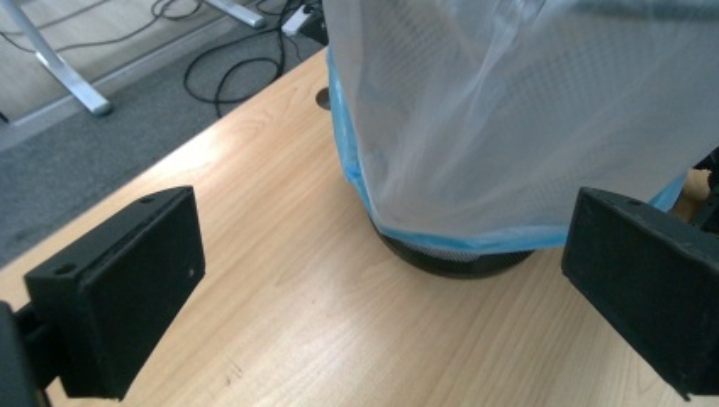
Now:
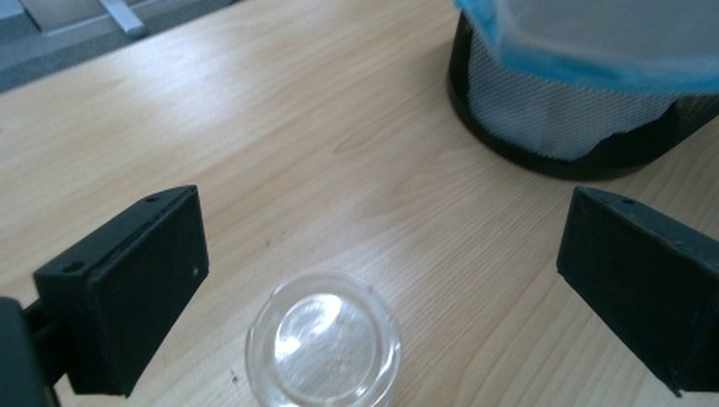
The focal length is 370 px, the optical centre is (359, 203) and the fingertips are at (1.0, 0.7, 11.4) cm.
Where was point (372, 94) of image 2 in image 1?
[304, 221]
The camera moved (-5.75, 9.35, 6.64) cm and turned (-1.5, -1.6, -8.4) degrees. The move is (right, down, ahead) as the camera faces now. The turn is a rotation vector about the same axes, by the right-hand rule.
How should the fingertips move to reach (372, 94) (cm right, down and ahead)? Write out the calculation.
Same point in image 1: (304, 221)
Lens distortion: small
Without the rotation = (304, 221) rotated by (1.5, 1.6, 8.4) degrees = (313, 204)
Disparity in y = 204 − 94 = 110 px
Pixels from centre = 204 − 203 = 1 px
Depth = (focal length × move down − pixels from centre × move ahead) / disparity = (370 × 9.35 − 1 × 6.64) / 110 = (3459.5 − 6.64) / 110 = 3452.86 / 110 = 31.4 cm
Right of the camera = (x − centre x) × depth / focal length = (372 − 359) × 31.4 / 370 = 1.1 cm
Down from the camera = (y − centre y) × depth / focal length = (94 − 203) × 31.4 / 370 = -9.3 cm
Offset = (right, down, depth) − fingertips = (1.1, -9.3, 31.4) − (1.0, 0.7, 11.4) = (0.1, -10.0, 20.0) cm
Is that point where the fingertips would close? no
